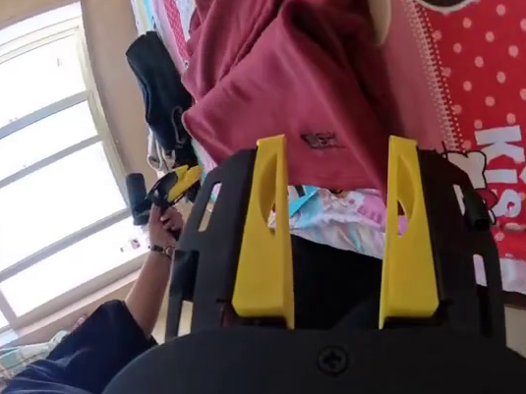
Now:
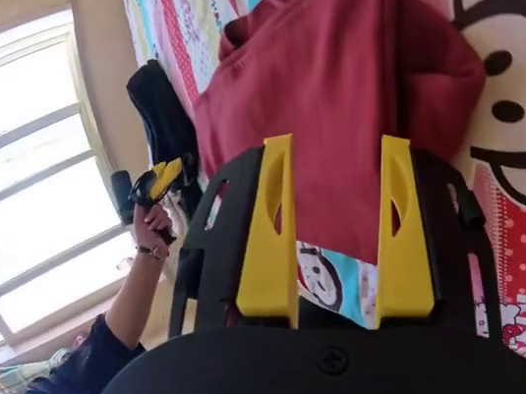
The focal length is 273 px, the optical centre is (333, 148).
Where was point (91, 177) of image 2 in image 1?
[98, 162]
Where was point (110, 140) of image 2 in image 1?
[116, 125]
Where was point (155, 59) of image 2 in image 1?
[153, 30]
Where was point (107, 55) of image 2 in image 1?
[114, 45]
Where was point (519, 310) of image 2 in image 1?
[483, 158]
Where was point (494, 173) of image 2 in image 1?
out of view
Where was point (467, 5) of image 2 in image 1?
out of view
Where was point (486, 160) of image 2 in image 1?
out of view
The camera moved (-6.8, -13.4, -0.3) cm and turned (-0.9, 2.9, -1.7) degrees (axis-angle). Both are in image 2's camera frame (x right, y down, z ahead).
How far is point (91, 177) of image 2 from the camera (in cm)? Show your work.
Match in image 1: (98, 162)
Lens distortion: too large to triangulate
Depth by eye ≈ 109.8 cm
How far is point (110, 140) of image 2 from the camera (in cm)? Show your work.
Match in image 1: (116, 125)
Lens distortion: too large to triangulate
Depth by eye ≈ 108.5 cm
